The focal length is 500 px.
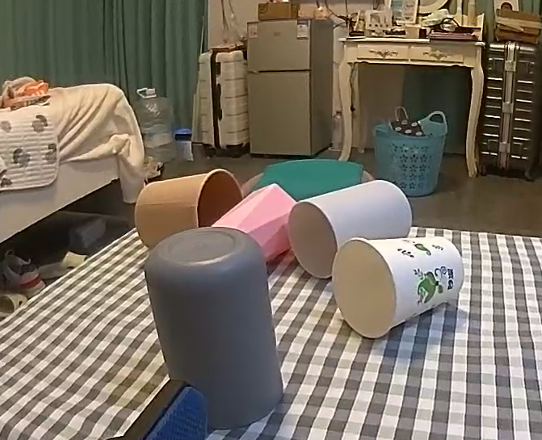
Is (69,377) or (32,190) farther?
(32,190)

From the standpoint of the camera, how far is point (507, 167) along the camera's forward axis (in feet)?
7.732

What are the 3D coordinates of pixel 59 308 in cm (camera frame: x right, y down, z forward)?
(-20.1, 7.6, 42.9)

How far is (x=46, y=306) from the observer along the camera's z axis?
434 millimetres

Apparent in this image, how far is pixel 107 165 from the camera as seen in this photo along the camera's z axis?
1778mm

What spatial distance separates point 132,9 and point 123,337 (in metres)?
3.762

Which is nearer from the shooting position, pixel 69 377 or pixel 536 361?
pixel 536 361

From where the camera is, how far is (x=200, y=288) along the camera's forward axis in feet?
0.816

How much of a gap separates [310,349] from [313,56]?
8.512 feet

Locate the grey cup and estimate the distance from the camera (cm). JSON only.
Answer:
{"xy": [216, 327], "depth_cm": 25.4}

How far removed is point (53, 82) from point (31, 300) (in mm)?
3254

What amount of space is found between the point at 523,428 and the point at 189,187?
353mm

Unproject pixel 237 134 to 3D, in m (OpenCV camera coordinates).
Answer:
(-0.220, -0.517, 3.033)

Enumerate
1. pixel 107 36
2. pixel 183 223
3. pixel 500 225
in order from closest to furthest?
1. pixel 183 223
2. pixel 500 225
3. pixel 107 36

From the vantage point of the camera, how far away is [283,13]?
8.925 feet

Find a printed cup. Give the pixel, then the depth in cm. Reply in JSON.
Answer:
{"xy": [399, 281], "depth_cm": 31.5}

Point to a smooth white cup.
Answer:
(346, 224)

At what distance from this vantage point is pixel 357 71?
106.85 inches

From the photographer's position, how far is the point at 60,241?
6.083ft

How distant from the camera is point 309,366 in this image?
32.1 centimetres
